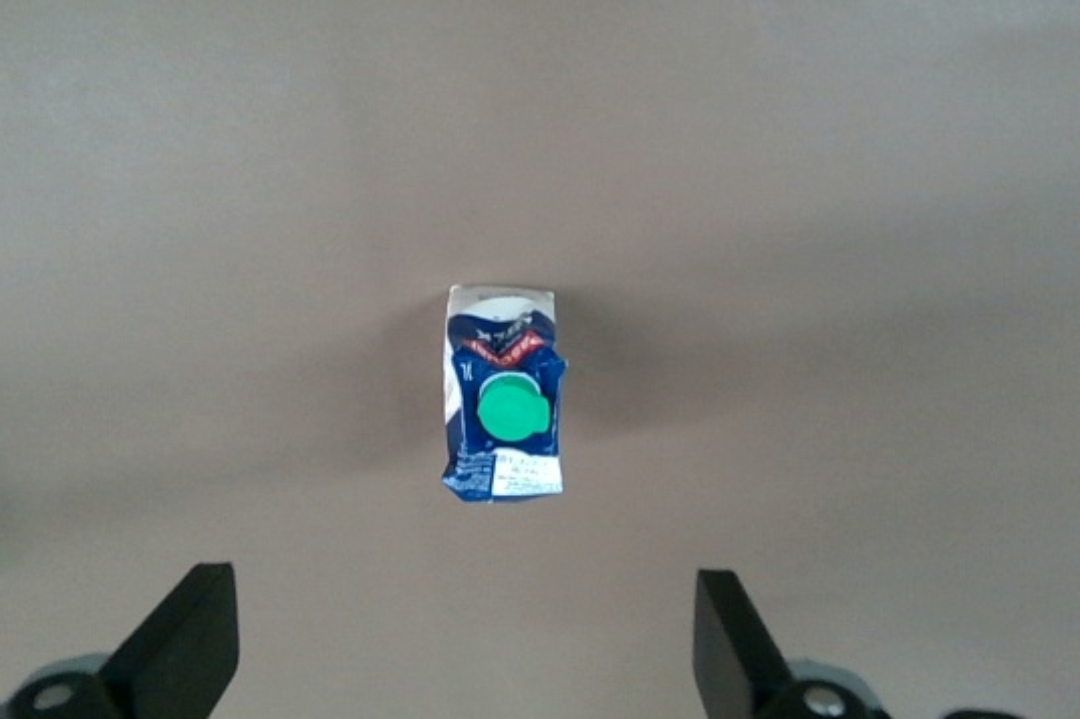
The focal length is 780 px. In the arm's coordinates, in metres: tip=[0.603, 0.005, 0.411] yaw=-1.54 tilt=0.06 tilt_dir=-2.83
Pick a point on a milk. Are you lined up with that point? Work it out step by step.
Milk: pixel (502, 401)
Going straight down, the gripper lands at: (492, 312)
Error right in the image ≈ 0.005 m
Error up in the image ≈ -0.028 m
Image right, in the arm's axes = (cos(yaw), sin(yaw)) = (cos(-1.54), sin(-1.54)) = (0.031, -1.000)
Image up, in the arm's axes = (-sin(yaw), cos(yaw)) = (1.000, 0.031)
Move = error right × image right + error up × image up = 0.005 × (0.031, -1.000) + (-0.028) × (1.000, 0.031) = (-0.028, -0.006) m
Target = tip + move = (0.603, 0.005) + (-0.028, -0.006) = (0.575, -0.001) m
Distance to move = √((-0.028)² + (-0.006)²) = 0.029 m
Lined up (within 0.02 m)? 0.029 ≥ 0.02, so no
